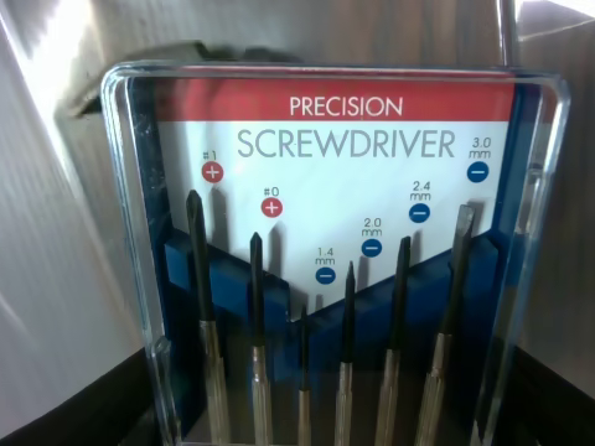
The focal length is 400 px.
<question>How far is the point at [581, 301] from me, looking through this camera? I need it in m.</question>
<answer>0.156 meters or so.</answer>
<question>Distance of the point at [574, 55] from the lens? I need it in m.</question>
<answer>Roughly 0.129 meters from the viewpoint.</answer>
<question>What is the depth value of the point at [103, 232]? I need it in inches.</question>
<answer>Maybe 6.5 inches.</answer>
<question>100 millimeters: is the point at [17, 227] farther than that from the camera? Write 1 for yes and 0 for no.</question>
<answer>1</answer>
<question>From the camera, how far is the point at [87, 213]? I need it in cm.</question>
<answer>It's roughly 16.3 centimeters from the lens.</answer>
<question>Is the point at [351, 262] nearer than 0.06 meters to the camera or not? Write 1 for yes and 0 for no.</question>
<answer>0</answer>
